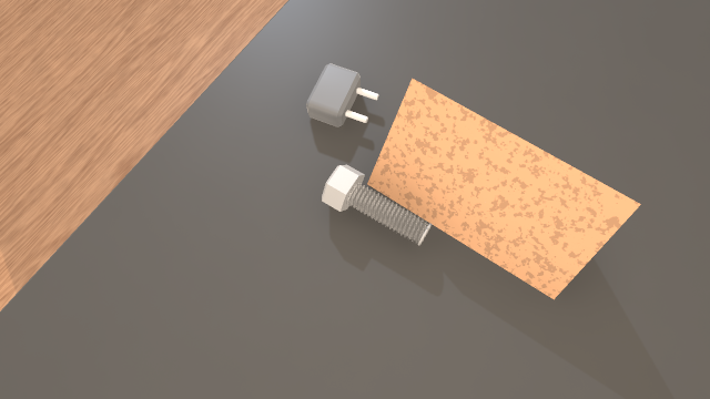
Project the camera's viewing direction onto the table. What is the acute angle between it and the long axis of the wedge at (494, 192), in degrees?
55
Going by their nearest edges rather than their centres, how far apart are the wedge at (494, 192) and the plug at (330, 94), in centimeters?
2.3
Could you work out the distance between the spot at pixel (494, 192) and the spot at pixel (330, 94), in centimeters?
12.2
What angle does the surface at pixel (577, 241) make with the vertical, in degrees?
33
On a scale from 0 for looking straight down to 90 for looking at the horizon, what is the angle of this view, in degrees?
21
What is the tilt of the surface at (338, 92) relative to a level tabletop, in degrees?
0
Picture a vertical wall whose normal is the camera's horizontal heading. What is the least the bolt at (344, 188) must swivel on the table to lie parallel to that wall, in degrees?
32
